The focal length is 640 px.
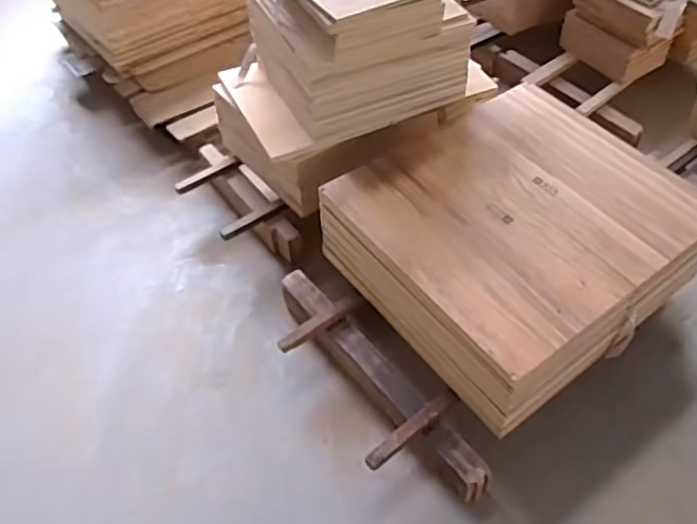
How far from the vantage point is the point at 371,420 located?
1.499m

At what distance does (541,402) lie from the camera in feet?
4.275

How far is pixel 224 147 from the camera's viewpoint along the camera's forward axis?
198.9 cm

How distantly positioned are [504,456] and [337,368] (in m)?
0.454

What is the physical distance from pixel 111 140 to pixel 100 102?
16.5 cm

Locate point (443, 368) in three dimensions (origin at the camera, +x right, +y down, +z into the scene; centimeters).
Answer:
(21.1, 23.5, 141.3)

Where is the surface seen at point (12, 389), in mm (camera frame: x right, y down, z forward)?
(-784, 298, 1605)

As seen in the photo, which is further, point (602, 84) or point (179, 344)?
point (602, 84)

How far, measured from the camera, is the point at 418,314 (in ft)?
4.527

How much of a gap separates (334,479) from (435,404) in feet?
0.898

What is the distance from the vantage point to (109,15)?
83.18 inches

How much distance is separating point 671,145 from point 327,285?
1.186 meters

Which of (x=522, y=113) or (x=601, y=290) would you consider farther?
(x=522, y=113)

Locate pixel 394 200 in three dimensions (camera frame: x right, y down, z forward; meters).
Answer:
(0.107, -0.140, 1.456)

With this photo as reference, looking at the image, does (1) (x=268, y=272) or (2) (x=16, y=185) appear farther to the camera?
(2) (x=16, y=185)

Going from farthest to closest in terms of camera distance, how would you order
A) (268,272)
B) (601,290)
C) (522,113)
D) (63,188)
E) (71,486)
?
(63,188), (268,272), (522,113), (71,486), (601,290)

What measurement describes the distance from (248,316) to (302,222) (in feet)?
0.940

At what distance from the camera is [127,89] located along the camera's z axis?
2.188 metres

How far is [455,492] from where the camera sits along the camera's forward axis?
1374mm

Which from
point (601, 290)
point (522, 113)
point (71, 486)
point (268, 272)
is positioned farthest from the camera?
point (268, 272)

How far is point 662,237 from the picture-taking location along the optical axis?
1355 mm

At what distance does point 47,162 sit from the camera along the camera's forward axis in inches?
85.21

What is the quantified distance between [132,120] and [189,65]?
281 mm
